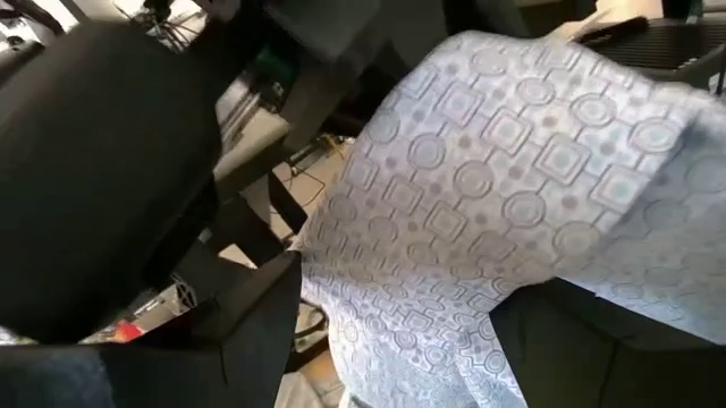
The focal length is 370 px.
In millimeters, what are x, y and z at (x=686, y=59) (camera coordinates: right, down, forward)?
(640, -282, 716)

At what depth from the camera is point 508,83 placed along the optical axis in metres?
0.078

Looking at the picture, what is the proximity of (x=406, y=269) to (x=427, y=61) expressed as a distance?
50 millimetres

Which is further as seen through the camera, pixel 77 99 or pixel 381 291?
pixel 381 291

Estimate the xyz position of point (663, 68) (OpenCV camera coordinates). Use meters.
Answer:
(0.611, -0.273, 0.736)

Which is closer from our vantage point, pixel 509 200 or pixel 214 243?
pixel 509 200

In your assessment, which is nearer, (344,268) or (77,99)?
(77,99)

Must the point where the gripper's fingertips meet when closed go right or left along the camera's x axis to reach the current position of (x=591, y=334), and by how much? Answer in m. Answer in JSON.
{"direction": "right", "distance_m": 0.030}

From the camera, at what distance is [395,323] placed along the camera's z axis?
0.103m

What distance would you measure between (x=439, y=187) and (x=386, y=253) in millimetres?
22

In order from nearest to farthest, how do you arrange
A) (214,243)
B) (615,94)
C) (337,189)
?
(615,94)
(337,189)
(214,243)

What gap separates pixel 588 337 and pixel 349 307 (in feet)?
0.202

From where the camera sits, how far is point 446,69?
0.083 meters

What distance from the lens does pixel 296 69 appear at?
8.0cm

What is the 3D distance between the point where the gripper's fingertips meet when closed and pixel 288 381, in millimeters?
374

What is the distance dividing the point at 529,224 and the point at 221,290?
374 millimetres

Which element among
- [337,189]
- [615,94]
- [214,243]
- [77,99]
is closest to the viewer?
[77,99]

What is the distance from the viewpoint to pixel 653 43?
0.820 metres

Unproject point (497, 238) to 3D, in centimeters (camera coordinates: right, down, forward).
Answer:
(3.0, 0.8, 8.1)

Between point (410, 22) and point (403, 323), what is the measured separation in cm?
7.7

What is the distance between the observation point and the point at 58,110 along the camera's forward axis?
0.049 meters

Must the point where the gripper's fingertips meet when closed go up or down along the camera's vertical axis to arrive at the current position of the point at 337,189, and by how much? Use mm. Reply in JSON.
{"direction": "up", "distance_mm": 22}

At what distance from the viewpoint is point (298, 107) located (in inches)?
3.41

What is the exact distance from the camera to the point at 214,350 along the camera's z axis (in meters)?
0.055

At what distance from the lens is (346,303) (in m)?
0.107

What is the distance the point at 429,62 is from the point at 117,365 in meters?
0.079

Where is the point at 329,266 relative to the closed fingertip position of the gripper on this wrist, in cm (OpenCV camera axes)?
(-1.9, -0.1, -0.6)
